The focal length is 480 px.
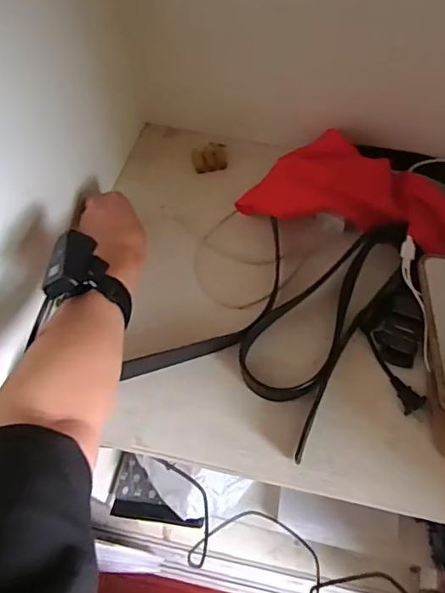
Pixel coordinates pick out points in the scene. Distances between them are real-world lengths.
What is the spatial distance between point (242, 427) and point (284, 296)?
16.3cm

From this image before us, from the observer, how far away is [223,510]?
92.2 centimetres

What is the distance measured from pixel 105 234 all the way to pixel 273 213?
0.715 ft

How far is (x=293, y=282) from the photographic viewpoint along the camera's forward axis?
60.3 centimetres

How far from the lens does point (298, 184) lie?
0.619 metres

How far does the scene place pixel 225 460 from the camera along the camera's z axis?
0.528m

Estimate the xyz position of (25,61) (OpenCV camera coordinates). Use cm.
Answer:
(-19.7, -23.7, 48.6)

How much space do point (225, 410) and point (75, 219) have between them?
287 mm

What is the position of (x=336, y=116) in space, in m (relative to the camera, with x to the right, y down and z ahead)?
(0.179, -0.283, 0.716)

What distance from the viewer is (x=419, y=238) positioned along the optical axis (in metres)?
0.582

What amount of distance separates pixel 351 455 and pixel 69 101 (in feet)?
1.646

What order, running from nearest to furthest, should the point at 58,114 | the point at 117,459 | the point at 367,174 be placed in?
the point at 58,114, the point at 367,174, the point at 117,459

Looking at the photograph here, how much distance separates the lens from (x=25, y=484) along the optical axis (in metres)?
0.272

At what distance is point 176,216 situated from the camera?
0.652 metres

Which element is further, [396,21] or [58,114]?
[396,21]

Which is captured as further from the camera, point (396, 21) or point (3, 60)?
point (396, 21)

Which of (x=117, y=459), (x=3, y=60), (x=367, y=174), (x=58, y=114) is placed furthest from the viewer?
(x=117, y=459)

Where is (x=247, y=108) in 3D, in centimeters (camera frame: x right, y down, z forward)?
(3.8, -28.8, 71.0)

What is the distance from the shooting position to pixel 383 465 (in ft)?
1.669

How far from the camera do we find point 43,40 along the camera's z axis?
19.44 inches

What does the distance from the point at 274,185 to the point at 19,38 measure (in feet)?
1.076

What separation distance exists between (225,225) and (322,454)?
1.047 ft
